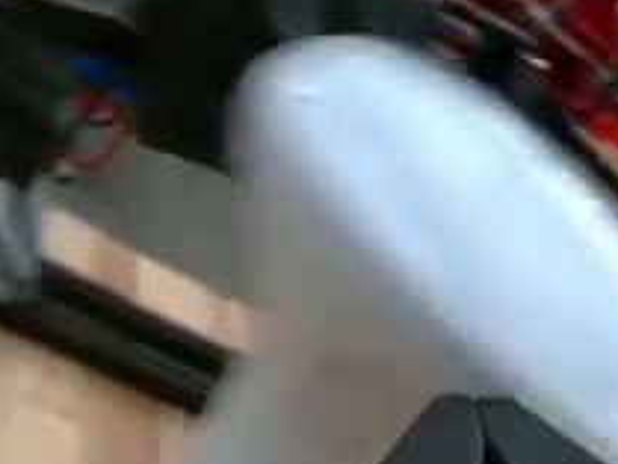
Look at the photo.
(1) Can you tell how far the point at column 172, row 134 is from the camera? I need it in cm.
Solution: roughly 23.2 cm
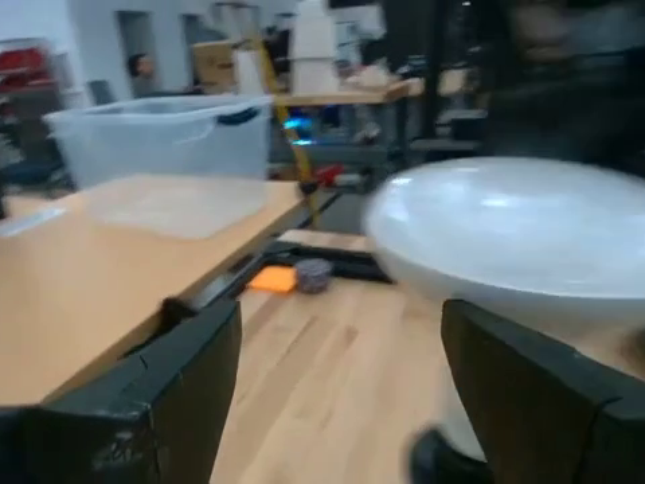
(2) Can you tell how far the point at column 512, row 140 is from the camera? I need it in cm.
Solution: roughly 21.6 cm
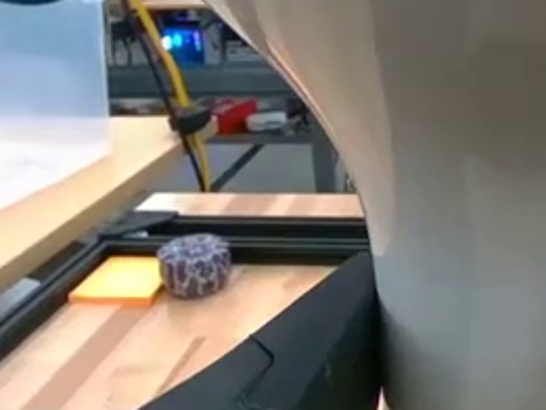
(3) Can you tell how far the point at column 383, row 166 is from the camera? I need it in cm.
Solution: roughly 7.1 cm
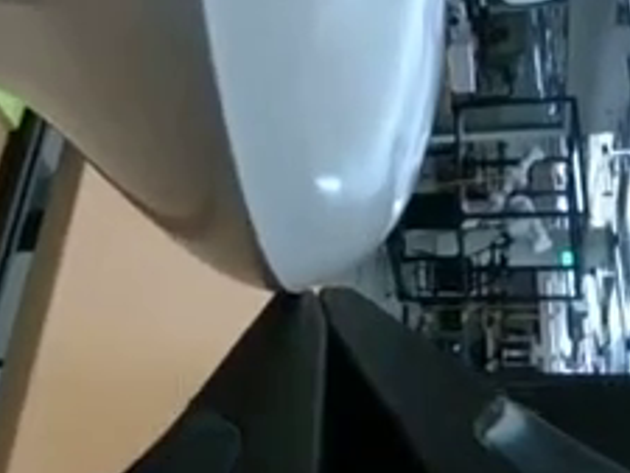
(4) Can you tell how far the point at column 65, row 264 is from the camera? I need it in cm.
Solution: roughly 63.6 cm
